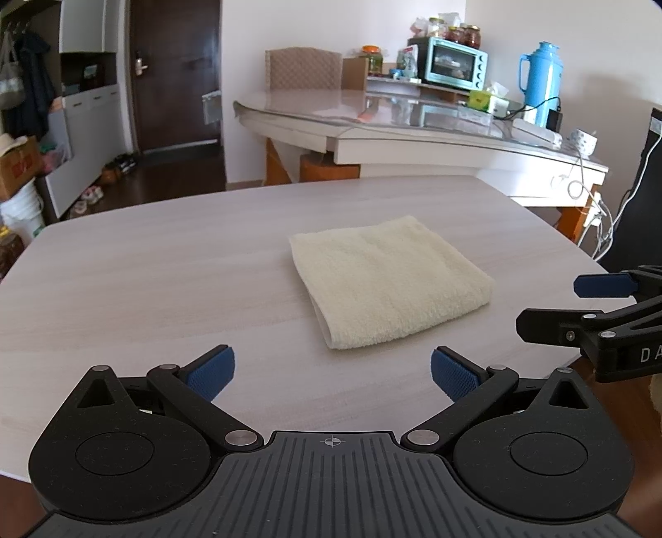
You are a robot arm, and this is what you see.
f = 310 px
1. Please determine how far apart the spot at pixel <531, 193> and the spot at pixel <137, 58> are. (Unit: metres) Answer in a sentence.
The segment joining the spot at pixel <531, 193> and the spot at pixel <137, 58> has a length of 3.469 metres.
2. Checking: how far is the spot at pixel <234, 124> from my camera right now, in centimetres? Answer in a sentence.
The spot at pixel <234, 124> sits 164.9 centimetres from the camera.
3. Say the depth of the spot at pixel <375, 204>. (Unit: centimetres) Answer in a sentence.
The estimated depth of the spot at pixel <375, 204> from the camera is 39.9 centimetres.
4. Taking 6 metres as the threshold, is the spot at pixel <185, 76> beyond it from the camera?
No.
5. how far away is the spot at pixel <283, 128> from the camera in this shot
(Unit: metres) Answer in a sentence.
In camera coordinates, the spot at pixel <283, 128> has a depth of 0.466 metres.
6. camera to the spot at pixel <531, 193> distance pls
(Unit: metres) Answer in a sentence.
The spot at pixel <531, 193> sits 0.611 metres from the camera.
